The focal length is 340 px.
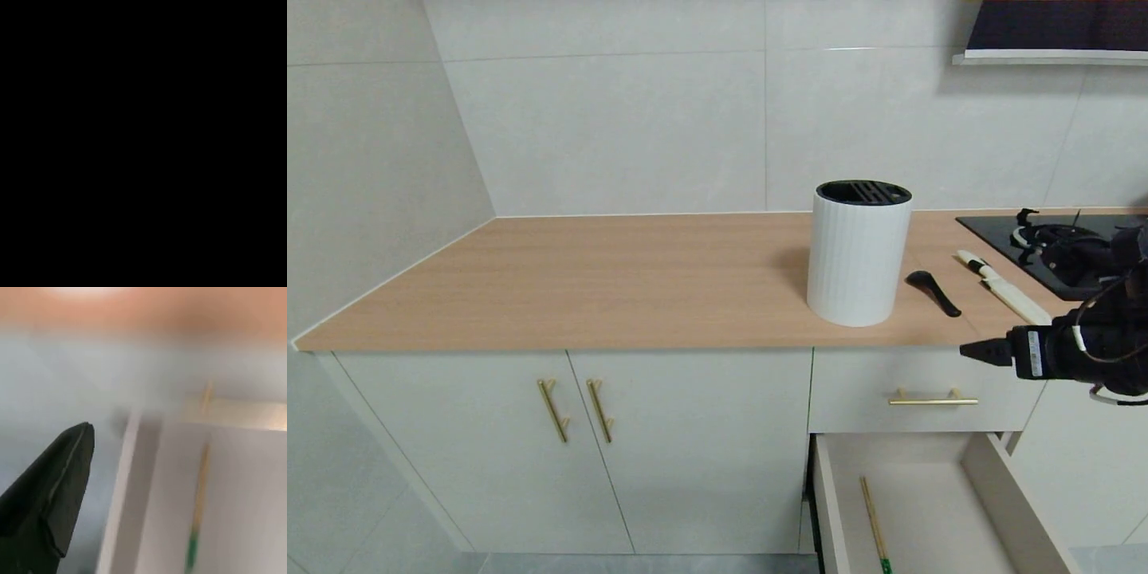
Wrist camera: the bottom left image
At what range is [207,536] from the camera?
57.9cm

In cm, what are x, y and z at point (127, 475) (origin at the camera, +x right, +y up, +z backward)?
(-2.2, -6.5, -49.6)

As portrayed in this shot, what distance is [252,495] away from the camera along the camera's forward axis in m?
0.58

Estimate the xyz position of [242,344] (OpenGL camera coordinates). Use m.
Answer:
(0.068, 0.060, -0.232)

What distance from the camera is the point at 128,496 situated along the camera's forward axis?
0.50m

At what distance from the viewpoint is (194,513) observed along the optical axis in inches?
23.47

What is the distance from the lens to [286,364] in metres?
0.23

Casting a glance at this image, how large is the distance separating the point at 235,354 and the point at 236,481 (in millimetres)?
396

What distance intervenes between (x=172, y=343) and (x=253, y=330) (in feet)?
0.19

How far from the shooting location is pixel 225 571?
0.56 metres

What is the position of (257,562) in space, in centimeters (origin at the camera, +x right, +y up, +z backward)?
(18.8, -22.3, -54.5)

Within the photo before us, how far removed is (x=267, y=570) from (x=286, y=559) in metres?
0.04

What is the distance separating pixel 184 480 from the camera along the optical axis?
0.61 metres

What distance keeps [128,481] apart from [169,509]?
0.469 ft

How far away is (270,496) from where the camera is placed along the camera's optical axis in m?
0.56

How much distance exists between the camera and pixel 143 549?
59.2cm

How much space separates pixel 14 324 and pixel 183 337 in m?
0.13
